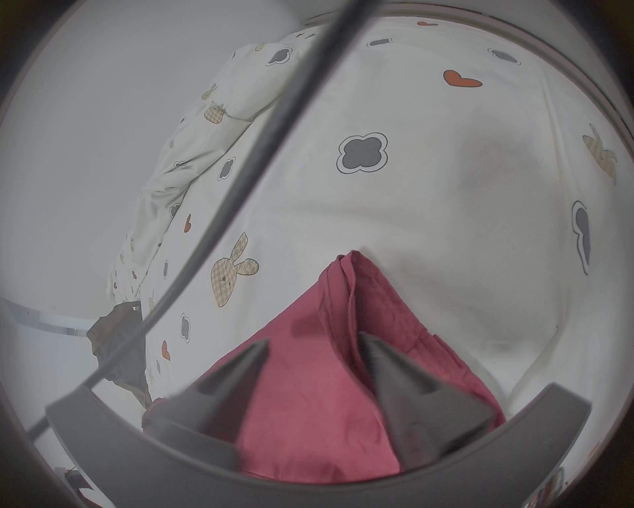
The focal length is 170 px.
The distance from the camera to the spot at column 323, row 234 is 12.8 centimetres.
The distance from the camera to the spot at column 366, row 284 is 9.8 centimetres.
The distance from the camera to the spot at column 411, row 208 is 10.1 centimetres.
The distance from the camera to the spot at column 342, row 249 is 11.9 centimetres.
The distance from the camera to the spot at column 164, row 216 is 35.5 centimetres.
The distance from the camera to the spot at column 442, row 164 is 9.4 centimetres.
